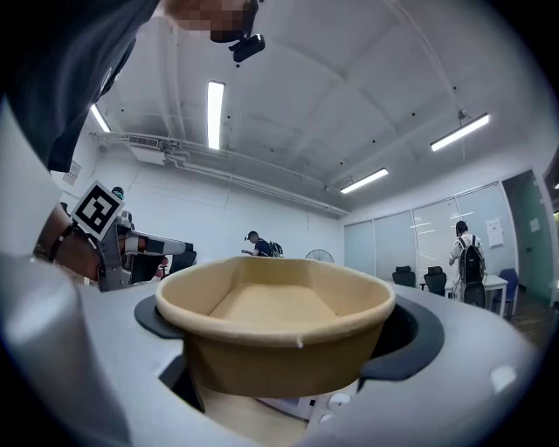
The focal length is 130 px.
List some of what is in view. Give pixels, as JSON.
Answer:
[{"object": "container", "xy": [275, 327]}]

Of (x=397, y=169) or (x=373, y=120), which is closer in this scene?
(x=373, y=120)

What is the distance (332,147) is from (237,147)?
255.0 cm

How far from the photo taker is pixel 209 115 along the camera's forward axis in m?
1.45

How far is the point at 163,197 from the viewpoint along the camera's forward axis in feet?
8.64

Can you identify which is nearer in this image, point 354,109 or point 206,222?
point 354,109

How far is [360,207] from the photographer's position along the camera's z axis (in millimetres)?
4023

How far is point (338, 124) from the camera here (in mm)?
2354

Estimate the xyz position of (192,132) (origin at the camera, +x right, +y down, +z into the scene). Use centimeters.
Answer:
(-216.5, -218.6, 256.1)

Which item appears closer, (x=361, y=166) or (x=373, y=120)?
(x=373, y=120)

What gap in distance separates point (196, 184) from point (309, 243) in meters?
3.60

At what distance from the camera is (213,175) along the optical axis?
9.284ft

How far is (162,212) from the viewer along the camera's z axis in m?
2.54

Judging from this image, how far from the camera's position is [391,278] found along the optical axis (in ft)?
8.47

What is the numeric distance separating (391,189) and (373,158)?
1152mm

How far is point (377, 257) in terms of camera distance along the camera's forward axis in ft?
10.20

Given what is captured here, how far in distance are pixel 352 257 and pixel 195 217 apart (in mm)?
4707

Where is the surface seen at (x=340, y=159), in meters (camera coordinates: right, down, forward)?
(1.696, -1.708, 3.319)
